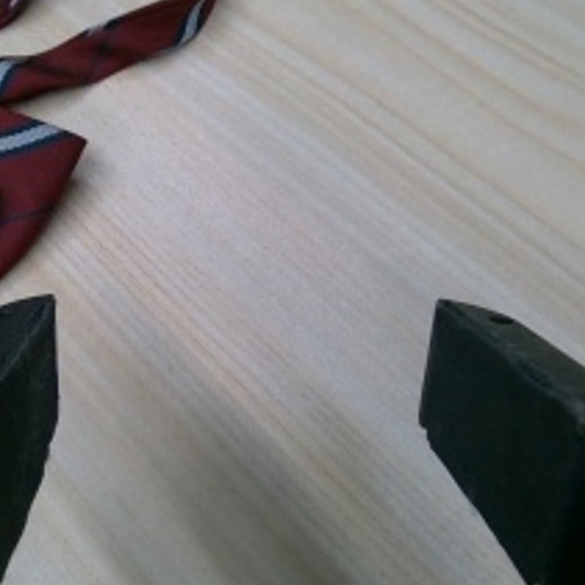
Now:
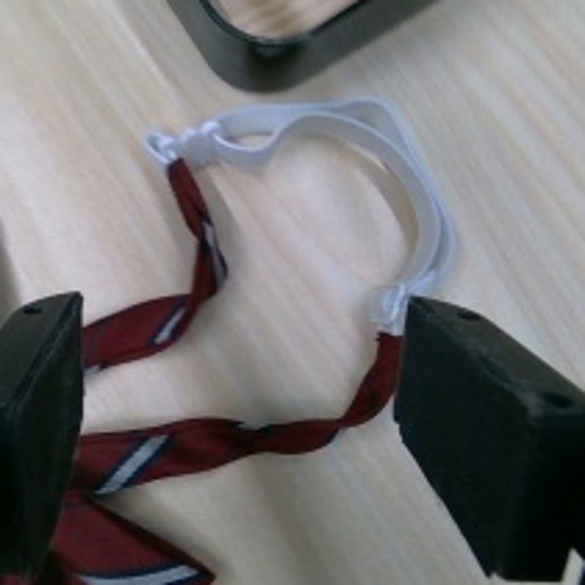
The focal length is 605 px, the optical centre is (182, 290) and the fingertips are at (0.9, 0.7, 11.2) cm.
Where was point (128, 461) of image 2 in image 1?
out of view
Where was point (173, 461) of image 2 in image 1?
[38, 73]
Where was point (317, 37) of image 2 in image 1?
out of view
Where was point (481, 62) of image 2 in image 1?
out of view
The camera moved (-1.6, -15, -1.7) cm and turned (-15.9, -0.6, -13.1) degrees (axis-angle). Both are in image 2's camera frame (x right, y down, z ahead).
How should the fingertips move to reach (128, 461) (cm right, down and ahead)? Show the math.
Same point in image 1: out of view, so can't triangulate
Depth by eye ≈ 15.2 cm
Right of the camera = (x - centre x) × depth / focal length = (128 - 182) × 15.2 / 605 = -1.4 cm
Down from the camera = (y - centre y) × depth / focal length = (461 - 290) × 15.2 / 605 = 4.3 cm
Offset = (right, down, depth) - fingertips = (-1.4, 4.3, 15.2) - (0.9, 0.7, 11.2) = (-2.3, 3.6, 4.0) cm
Would closing now pinch that exact spot? no
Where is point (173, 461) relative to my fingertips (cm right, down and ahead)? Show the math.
Same point in image 1: (38, 73)
Lens distortion: small
With the camera's turn undone = (38, 73) rotated by (15.9, 0.6, 13.1) degrees = (104, -175)
Parallax in y = -175 - 461 = -636 px
Pixels from centre = -175 - 290 = -465 px
Depth = (focal length × move down - pixels from centre × move ahead) / parallax = (605 × (-15) - (-465) × (-1.7)) / (-636) = (-9075 - 790.5) / (-636) = -9865.5 / (-636) = 15.5 cm
Right of the camera = (x - centre x) × depth / focal length = (173 - 182) × 15.5 / 605 = -0.2 cm
Down from the camera = (y - centre y) × depth / focal length = (461 - 290) × 15.5 / 605 = 4.4 cm
Offset = (right, down, depth) - fingertips = (-0.2, 4.4, 15.5) - (0.9, 0.7, 11.2) = (-1.1, 3.7, 4.3) cm
Would closing now pinch that exact spot? no
